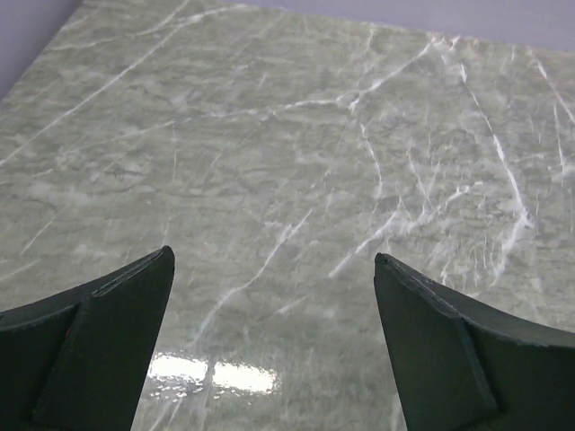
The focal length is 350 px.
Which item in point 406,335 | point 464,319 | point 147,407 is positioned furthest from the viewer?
point 147,407

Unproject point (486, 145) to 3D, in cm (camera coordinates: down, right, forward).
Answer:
(-6.9, 19.0, 33.1)

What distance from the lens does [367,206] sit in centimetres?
28.5

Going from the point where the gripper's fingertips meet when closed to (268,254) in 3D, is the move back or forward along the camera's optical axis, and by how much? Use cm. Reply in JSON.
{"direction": "forward", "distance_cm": 10.7}

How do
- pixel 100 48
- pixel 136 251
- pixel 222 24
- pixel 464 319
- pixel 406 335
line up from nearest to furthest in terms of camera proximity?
pixel 464 319, pixel 406 335, pixel 136 251, pixel 100 48, pixel 222 24

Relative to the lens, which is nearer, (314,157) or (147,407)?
(147,407)

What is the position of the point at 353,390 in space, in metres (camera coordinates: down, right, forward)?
(0.105, 0.041, 0.213)

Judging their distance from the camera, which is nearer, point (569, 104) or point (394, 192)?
point (394, 192)

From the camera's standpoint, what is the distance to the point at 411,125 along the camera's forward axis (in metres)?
0.338

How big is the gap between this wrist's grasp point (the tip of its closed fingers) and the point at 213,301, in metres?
0.104

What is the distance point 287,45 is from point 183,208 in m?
0.233

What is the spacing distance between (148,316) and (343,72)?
0.330 m

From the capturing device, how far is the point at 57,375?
0.248 ft

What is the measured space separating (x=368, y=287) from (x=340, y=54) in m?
0.269

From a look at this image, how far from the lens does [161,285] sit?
136 millimetres

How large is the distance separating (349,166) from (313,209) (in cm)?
5.7

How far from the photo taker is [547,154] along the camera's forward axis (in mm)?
331

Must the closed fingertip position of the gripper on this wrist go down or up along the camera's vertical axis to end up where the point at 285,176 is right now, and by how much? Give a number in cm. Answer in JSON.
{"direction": "up", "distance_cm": 5.2}

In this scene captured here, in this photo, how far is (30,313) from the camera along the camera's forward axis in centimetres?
8.0

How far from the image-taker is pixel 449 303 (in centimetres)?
9.0

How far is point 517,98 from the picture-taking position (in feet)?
1.216

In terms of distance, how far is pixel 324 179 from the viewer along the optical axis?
29.6 cm

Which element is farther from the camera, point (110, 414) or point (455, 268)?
point (455, 268)

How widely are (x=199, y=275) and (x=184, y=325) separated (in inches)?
1.38

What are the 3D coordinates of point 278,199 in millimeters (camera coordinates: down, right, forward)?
(-14, -6, 282)

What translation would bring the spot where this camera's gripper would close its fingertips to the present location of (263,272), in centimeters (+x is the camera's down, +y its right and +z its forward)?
(2.1, -1.0, 9.9)
